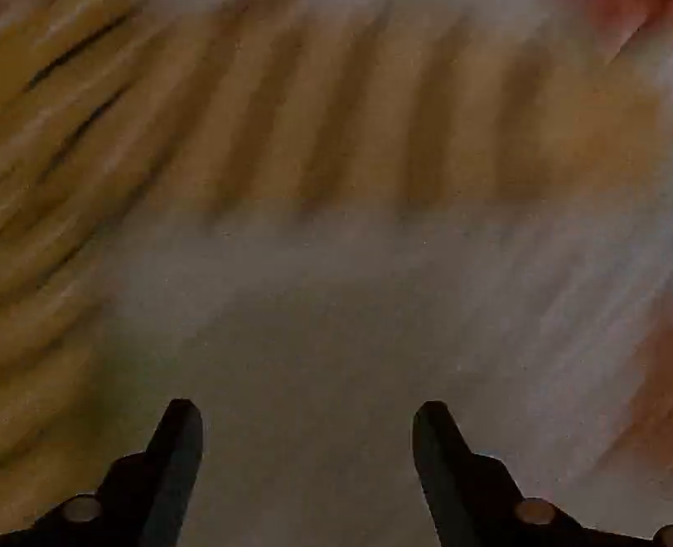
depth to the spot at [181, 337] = 21.4 centimeters
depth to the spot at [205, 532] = 17.7 centimeters
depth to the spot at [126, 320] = 22.0 centimeters
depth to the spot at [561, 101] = 24.3 centimeters
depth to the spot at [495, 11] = 27.9 centimeters
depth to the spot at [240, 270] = 22.6 centimeters
